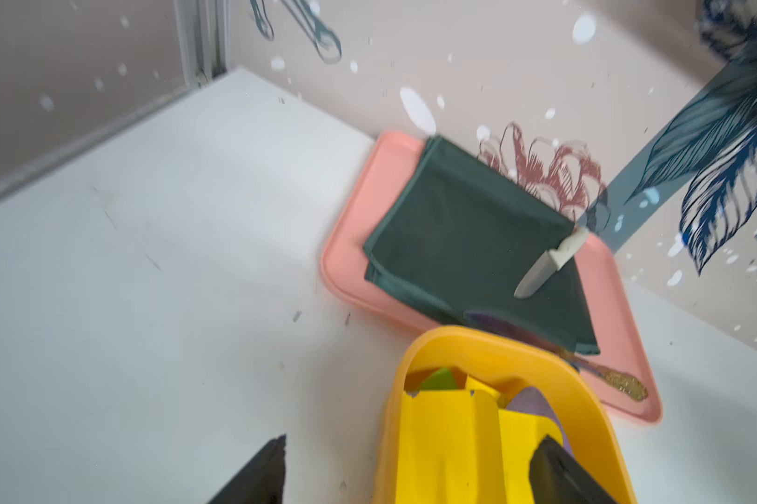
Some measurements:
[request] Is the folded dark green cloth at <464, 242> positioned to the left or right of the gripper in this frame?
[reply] right
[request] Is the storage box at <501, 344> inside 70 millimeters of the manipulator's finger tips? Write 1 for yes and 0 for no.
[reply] 0
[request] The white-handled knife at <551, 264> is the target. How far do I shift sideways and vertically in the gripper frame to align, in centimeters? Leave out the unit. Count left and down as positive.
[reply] -17.4, +7.9
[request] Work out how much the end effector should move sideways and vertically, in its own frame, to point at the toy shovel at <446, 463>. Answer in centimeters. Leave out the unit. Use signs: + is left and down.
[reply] -2.0, +8.5
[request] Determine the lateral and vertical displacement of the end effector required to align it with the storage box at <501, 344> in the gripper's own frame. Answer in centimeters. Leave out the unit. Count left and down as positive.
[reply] -6.2, +5.0
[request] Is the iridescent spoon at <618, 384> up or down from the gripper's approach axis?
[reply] down
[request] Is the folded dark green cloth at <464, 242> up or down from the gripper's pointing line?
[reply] down
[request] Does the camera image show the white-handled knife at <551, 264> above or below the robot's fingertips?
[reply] above
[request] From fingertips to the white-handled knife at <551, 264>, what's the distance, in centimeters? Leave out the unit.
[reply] 34.8
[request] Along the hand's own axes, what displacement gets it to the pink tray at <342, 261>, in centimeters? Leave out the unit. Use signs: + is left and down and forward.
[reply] +6.1, +2.9, +19.1
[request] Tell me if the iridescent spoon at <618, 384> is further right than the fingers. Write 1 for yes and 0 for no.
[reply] 1
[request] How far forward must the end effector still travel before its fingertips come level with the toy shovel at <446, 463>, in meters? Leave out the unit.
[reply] 0.052
